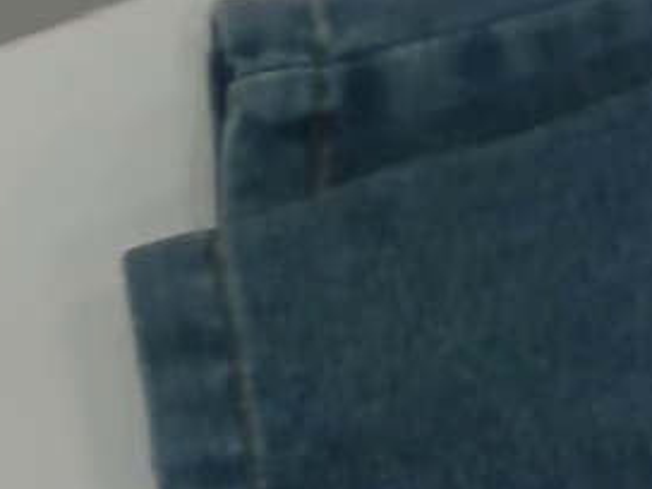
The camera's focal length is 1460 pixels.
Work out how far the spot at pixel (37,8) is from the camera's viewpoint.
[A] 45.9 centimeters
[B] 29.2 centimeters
[B] 29.2 centimeters
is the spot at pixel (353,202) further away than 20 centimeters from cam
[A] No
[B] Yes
[B] Yes
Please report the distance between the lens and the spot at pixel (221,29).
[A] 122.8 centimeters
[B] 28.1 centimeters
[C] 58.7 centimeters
[B] 28.1 centimeters
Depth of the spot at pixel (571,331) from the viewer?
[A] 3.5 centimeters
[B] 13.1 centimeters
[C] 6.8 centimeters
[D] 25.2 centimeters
[D] 25.2 centimeters
